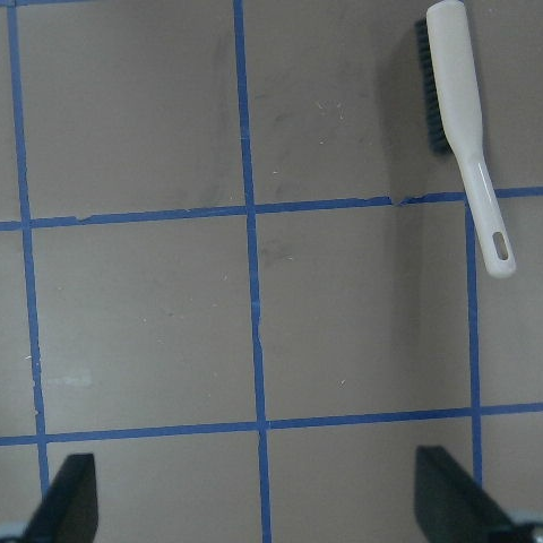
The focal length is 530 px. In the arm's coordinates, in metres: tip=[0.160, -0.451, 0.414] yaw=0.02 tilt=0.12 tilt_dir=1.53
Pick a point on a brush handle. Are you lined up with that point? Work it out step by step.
Brush handle: at (500, 265)
Spot straight below the gripper: (225, 333)
Gap right in the picture ≈ 0.250 m
Gap up in the picture ≈ 0.065 m
Picture right, in the arm's axes = (cos(yaw), sin(yaw)) = (cos(0.02), sin(0.02)) = (1.000, 0.020)
Picture up, in the arm's axes = (-sin(yaw), cos(yaw)) = (-0.020, 1.000)
Move = gap right · picture right + gap up · picture up = 0.250 · (1.000, 0.020) + 0.065 · (-0.020, 1.000) = (0.249, 0.070) m
Goal = tip + move = (0.160, -0.451) + (0.249, 0.070) = (0.409, -0.381) m
Length of the move = √(0.249² + 0.070²) = 0.259 m
Lined up (within 0.02 m)? 0.259 ≥ 0.02, so no
